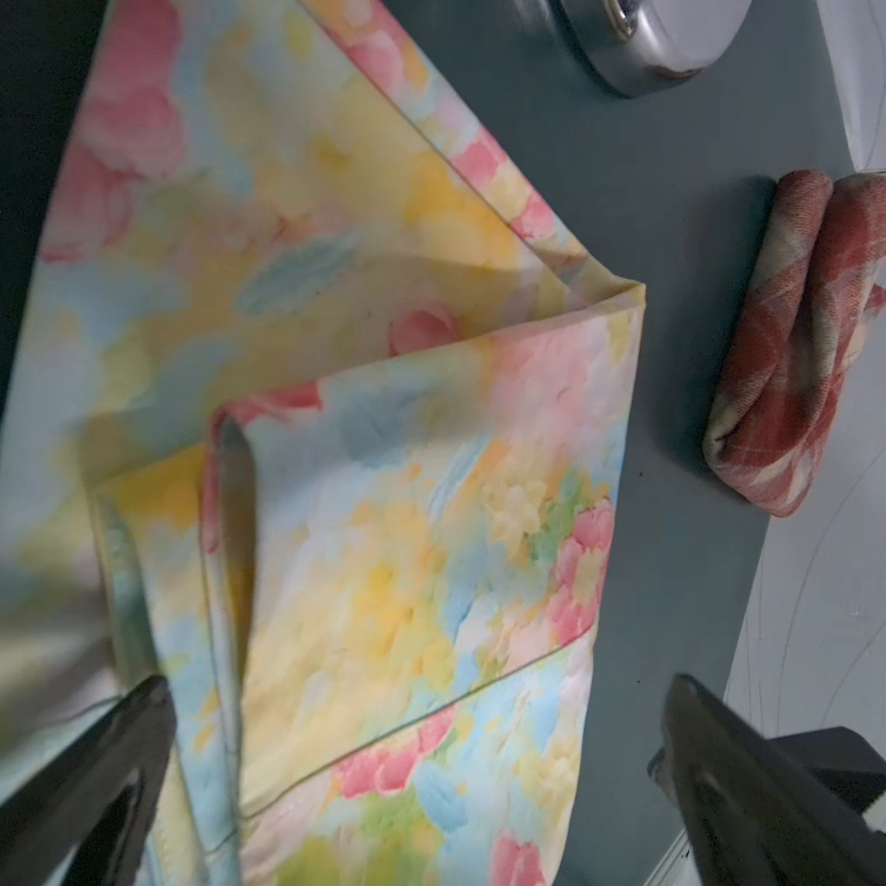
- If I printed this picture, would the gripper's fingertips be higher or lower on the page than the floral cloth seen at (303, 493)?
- lower
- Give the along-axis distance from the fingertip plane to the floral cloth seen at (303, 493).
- 2.2 centimeters
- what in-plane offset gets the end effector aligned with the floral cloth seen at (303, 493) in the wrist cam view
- 2.3 centimeters left / 3.2 centimeters up
